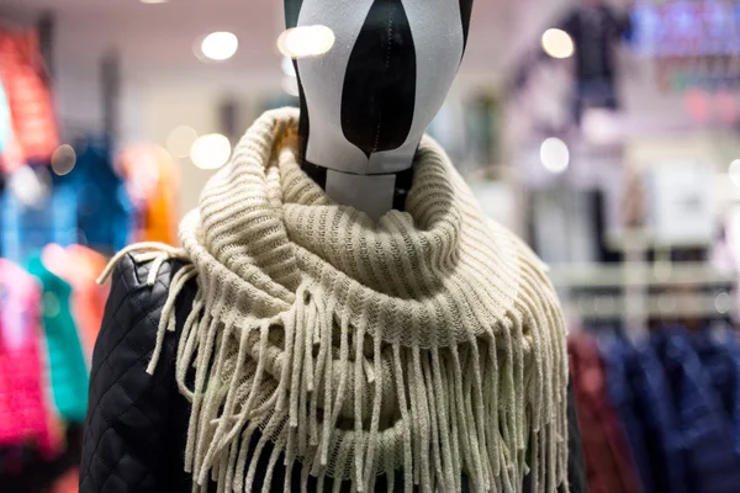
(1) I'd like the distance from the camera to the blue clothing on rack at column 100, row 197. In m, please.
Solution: 4.63m
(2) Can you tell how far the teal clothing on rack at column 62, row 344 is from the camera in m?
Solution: 3.64m
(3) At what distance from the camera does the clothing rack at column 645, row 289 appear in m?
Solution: 3.94m
